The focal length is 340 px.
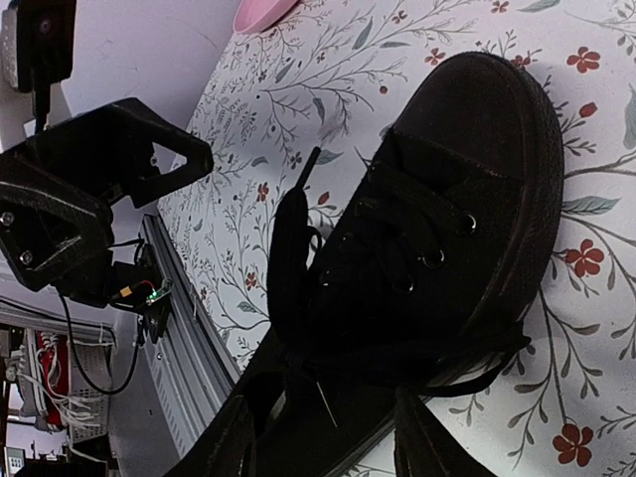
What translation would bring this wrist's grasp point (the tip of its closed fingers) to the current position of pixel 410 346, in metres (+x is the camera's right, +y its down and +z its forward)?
(0.029, -0.016, 0.011)

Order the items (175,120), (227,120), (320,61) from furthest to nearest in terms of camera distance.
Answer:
(175,120), (227,120), (320,61)

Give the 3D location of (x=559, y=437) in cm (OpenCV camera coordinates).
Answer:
(9.4, 7.8, 9.3)

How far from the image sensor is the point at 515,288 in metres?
0.103

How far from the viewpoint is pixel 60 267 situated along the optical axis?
0.116 metres

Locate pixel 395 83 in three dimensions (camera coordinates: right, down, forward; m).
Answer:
(0.049, -0.100, 0.203)

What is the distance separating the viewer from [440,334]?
0.376 ft

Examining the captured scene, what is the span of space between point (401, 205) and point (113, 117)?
6.35 inches

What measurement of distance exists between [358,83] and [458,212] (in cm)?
16.1

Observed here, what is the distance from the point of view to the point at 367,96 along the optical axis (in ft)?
0.721

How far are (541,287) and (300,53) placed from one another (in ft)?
0.989

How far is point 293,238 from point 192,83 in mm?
603

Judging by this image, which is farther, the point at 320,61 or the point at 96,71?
the point at 96,71

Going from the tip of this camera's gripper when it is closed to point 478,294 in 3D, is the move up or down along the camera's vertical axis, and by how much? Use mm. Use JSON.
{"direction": "up", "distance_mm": 32}

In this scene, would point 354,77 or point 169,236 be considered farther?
point 169,236

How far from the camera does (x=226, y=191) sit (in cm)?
34.8

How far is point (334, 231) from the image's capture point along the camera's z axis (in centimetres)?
15.5

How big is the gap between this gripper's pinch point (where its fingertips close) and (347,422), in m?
0.046

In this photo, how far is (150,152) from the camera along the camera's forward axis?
181mm

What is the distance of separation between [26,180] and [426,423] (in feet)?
0.528

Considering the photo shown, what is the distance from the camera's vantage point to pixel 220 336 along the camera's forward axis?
11.51 inches

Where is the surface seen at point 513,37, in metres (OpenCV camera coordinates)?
(0.107, -0.110, 0.143)

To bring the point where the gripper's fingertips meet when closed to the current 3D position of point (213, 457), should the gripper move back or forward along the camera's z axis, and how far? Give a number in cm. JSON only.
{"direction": "back", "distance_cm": 3.3}

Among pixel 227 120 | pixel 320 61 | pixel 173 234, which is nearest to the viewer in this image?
pixel 320 61

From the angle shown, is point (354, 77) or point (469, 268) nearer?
point (469, 268)

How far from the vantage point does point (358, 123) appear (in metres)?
0.221

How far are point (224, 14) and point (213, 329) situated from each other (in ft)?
1.919
